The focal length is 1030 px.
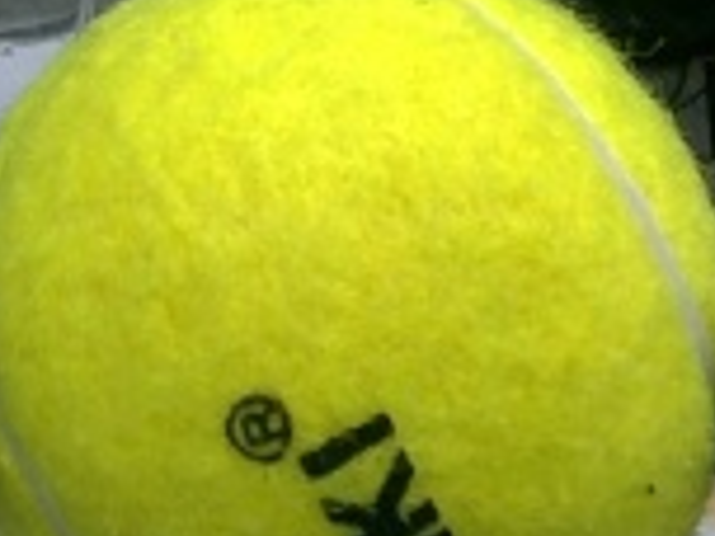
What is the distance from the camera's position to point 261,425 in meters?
0.069

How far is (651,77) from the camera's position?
1658 millimetres

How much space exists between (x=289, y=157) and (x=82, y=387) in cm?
2.2

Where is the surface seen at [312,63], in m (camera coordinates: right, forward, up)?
(-0.003, 0.071, 0.014)

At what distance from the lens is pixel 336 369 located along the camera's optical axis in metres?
0.068

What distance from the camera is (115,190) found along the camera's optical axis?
7.0 cm

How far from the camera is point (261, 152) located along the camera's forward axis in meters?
0.068

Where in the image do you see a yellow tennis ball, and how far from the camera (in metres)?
(345, 322), 0.068 metres

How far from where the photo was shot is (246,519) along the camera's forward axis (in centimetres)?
7.1

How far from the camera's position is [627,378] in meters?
0.074

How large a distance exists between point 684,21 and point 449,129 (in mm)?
1681

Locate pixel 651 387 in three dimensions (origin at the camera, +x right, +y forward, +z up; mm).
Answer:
(20, 75, -8)

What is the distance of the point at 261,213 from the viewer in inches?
2.66

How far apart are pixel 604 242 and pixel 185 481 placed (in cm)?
3.3

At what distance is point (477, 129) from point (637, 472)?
26 mm
